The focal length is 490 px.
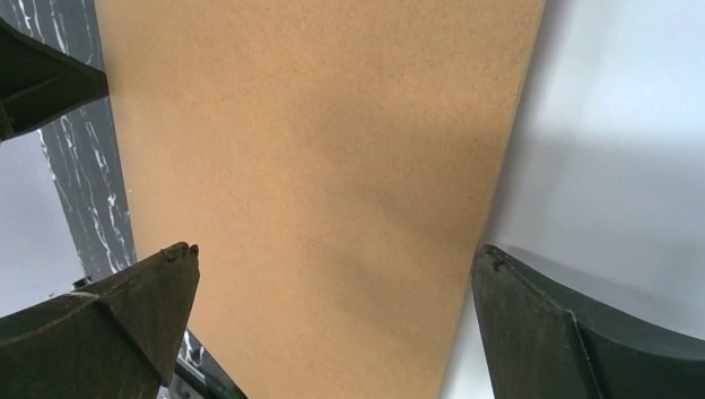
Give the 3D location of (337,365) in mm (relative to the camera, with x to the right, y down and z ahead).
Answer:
(-8, 89, 263)

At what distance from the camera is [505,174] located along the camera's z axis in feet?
0.509

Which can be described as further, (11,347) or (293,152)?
(293,152)

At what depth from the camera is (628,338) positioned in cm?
7.5

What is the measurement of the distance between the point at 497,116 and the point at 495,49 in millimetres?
20

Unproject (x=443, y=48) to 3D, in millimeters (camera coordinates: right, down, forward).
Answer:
(29, -48, 156)

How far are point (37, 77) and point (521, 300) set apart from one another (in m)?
0.319

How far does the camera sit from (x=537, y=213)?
150 millimetres

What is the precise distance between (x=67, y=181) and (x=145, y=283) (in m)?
0.469

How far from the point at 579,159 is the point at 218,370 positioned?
1.155 feet

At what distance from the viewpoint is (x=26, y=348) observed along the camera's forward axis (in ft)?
0.238

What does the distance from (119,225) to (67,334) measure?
1.296 ft

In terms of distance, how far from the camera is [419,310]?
0.666 ft

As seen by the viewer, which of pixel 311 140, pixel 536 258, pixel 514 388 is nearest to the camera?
pixel 514 388

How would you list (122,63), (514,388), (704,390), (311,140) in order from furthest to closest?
(122,63) → (311,140) → (514,388) → (704,390)

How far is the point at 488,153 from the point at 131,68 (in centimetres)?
25.2

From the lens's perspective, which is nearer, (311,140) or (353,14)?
(353,14)

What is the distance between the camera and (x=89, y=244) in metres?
0.532

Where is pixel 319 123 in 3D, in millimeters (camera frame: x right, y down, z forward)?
(-14, -32, 210)

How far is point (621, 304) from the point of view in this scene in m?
0.141

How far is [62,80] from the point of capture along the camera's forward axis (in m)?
0.317

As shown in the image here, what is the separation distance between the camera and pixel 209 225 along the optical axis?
1.021 feet

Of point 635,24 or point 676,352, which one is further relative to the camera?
point 635,24
